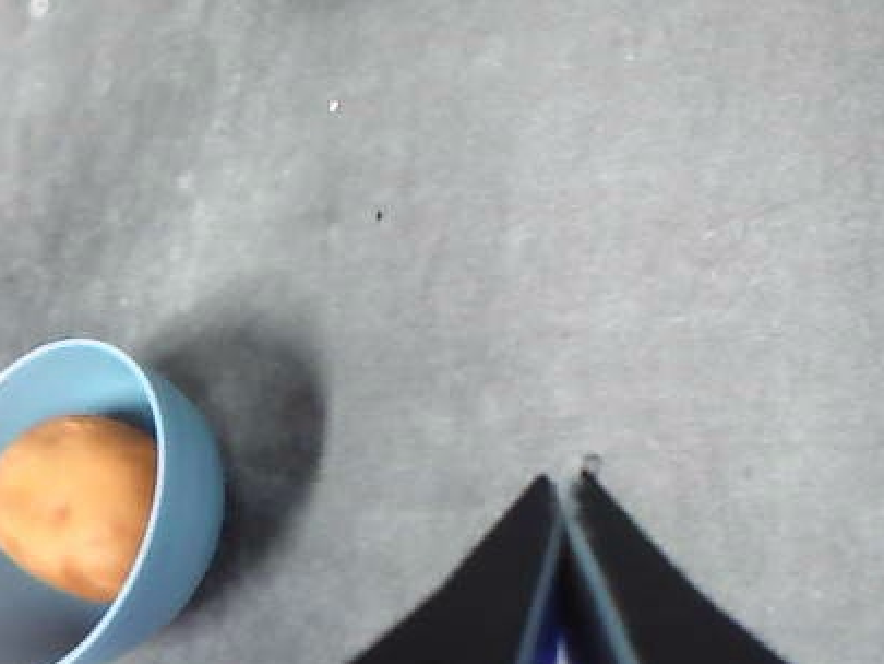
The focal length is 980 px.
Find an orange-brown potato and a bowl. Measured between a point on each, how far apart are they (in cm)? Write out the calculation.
Orange-brown potato: pixel (70, 485), depth ≈ 33.6 cm
Bowl: pixel (9, 632), depth ≈ 35.4 cm
Gap across the image ≈ 6.4 cm
Depth gap = 35.4 - 33.6 = 1.8 cm
Distance = sqrt(gap across the image^2 + depth gap^2) = sqrt(6.4^2 + 1.8^2) = 6.6 cm
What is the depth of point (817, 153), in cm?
32.2
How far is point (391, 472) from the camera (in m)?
0.35
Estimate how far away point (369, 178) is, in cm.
40.1
